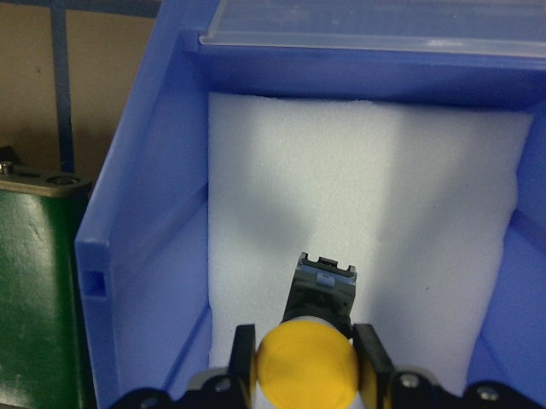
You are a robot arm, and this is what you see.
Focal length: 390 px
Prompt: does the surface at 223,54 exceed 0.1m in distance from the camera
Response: Yes

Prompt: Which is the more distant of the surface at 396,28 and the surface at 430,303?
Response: surface at 430,303

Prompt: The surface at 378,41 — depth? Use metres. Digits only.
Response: 0.166

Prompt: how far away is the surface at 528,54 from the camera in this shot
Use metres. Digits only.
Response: 0.160

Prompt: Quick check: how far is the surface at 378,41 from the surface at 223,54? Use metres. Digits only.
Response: 0.067

